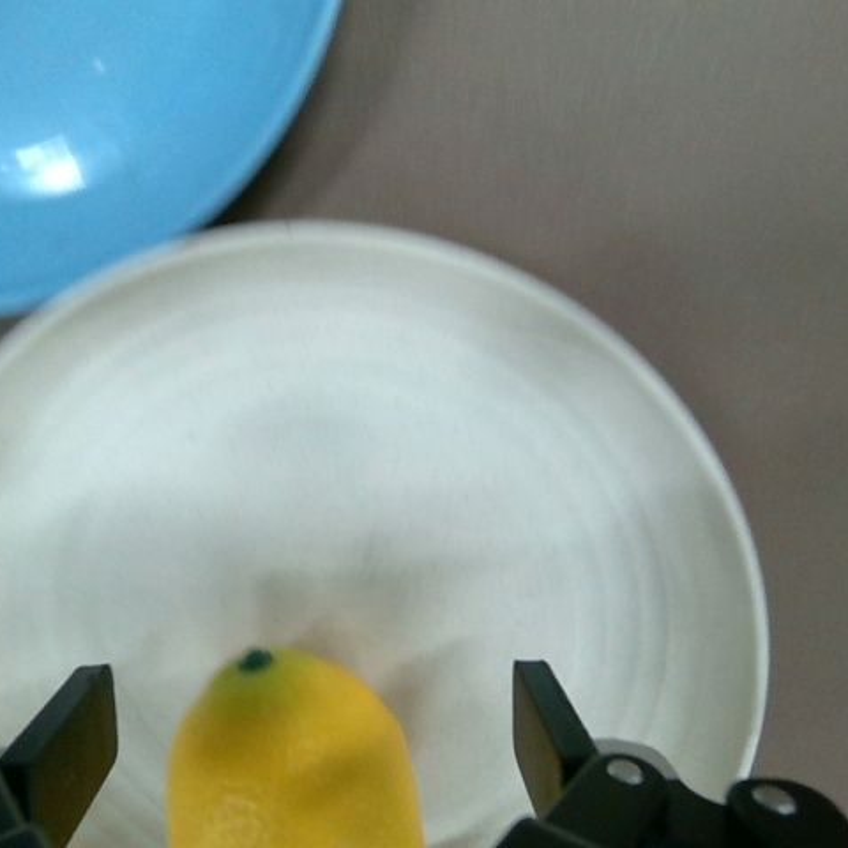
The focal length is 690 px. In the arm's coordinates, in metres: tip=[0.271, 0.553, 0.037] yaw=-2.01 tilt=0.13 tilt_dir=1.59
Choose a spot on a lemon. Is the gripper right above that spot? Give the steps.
Lemon: at (290, 758)
Where the gripper would land: (315, 671)
Offset right in the image: about -0.003 m
Offset up in the image: about -0.012 m
Image right, in the arm's axes = (cos(yaw), sin(yaw)) = (cos(-2.01), sin(-2.01)) = (-0.425, -0.905)
Image up, in the arm's axes = (-sin(yaw), cos(yaw)) = (0.905, -0.425)
Move = offset right * image right + offset up * image up = -0.003 * (-0.425, -0.905) + (-0.012) * (0.905, -0.425) = (-0.010, 0.008) m
Target = tip + move = (0.271, 0.553) + (-0.010, 0.008) = (0.261, 0.561) m
Distance to move = sqrt((-0.010)^2 + 0.008^2) = 0.013 m
Lined up (within 0.02 m)? 0.013 < 0.02, so yes
